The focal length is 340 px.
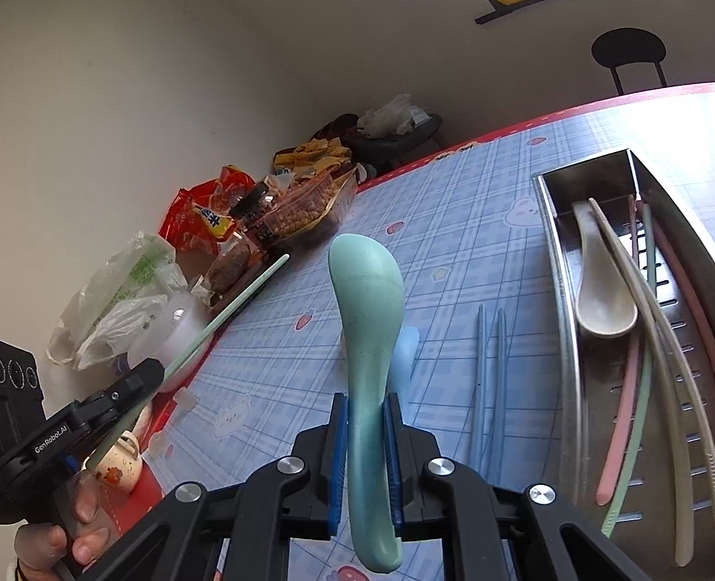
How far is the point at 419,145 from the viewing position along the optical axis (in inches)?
43.70

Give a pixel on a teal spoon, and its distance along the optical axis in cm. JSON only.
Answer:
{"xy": [366, 303], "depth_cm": 12.9}

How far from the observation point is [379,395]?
11.9 cm

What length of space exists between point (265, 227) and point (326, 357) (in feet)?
1.21

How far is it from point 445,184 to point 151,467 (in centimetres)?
58.4

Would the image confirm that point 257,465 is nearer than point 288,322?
Yes

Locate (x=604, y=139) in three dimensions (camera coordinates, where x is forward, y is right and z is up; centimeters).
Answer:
(26.9, 27.2, 17.6)

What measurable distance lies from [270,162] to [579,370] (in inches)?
45.52

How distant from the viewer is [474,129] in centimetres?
108.8

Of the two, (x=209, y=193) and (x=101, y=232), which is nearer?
(x=101, y=232)

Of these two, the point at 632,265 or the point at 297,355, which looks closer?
the point at 632,265

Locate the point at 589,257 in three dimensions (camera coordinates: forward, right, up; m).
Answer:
(0.171, 0.143, 0.023)

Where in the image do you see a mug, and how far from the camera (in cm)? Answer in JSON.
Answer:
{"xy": [119, 463], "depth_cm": 35.2}

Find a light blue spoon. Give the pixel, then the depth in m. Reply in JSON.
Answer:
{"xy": [407, 349], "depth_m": 0.227}

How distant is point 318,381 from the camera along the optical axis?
283mm

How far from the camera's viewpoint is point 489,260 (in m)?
0.26

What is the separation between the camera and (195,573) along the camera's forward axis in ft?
0.15

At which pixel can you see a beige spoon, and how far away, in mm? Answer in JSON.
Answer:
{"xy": [602, 286], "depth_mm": 154}

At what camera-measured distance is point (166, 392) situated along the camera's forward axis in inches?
20.99

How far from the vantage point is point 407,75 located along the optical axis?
104.7 centimetres
